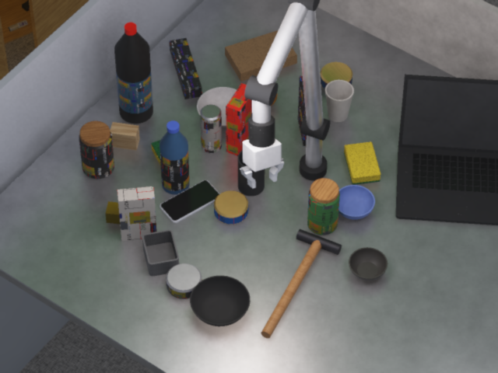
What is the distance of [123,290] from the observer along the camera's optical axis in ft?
13.212

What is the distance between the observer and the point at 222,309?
157.00 inches

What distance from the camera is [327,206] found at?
4.040 m

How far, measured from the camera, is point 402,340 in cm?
394.0

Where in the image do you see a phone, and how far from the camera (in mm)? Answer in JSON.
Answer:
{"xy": [189, 201], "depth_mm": 4188}

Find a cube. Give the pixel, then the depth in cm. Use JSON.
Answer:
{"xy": [112, 213], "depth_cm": 412.6}

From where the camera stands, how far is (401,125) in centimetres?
426.3

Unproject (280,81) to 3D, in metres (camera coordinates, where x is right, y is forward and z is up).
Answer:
(0.083, 4.456, 0.277)

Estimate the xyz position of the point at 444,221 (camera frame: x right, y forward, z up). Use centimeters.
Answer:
(48.0, 415.6, -8.5)

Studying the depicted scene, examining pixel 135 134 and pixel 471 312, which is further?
pixel 135 134

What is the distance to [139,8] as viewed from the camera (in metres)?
4.431

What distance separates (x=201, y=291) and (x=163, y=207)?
285 mm

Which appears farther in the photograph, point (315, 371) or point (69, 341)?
point (69, 341)

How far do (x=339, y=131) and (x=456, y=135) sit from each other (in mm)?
301

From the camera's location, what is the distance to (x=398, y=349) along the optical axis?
12.876 feet

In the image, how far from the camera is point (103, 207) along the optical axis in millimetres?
4186

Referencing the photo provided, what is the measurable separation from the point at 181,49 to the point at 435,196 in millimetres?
798

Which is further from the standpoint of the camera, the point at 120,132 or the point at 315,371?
the point at 120,132

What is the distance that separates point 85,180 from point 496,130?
103.5 centimetres
